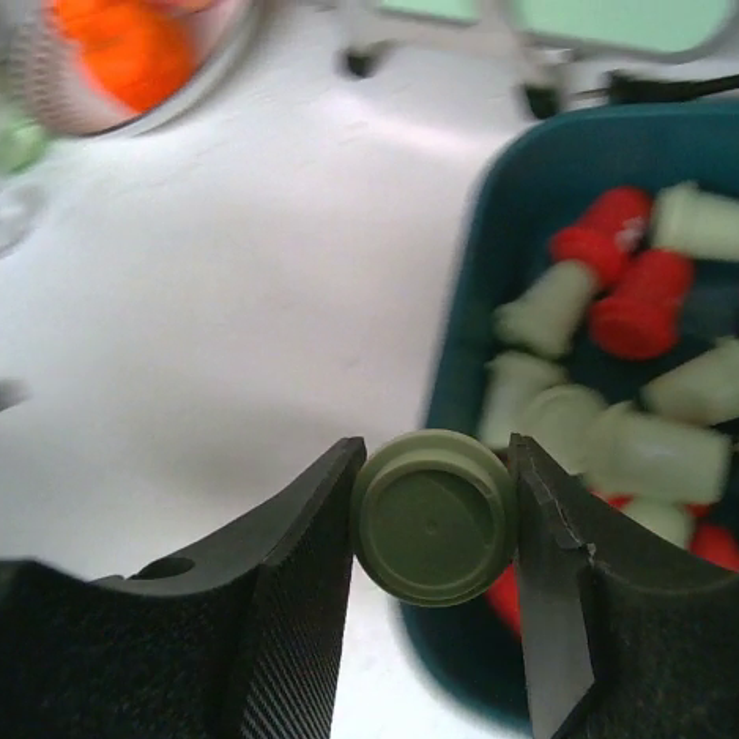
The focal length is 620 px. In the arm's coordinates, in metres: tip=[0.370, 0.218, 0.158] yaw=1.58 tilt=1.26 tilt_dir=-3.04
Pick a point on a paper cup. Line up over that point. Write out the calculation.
Paper cup: at (727, 385)
Where the gripper would land: (524, 534)
Gap right in the image ≈ 0.090 m
Gap up in the image ≈ 0.048 m
Image right, in the arm's axes = (cos(yaw), sin(yaw)) = (cos(1.58), sin(1.58)) = (-0.009, 1.000)
Image up, in the arm's axes = (-sin(yaw), cos(yaw)) = (-1.000, -0.009)
Move = gap right × image right + gap up × image up = 0.090 × (-0.009, 1.000) + 0.048 × (-1.000, -0.009) = (-0.049, 0.090) m
New position = tip + move = (0.370, 0.218) + (-0.049, 0.090) = (0.321, 0.308) m
Length of the move = √((-0.049)² + 0.090²) = 0.102 m
Lined up to begin with (within 0.02 m)? 0.102 ≥ 0.02, so no
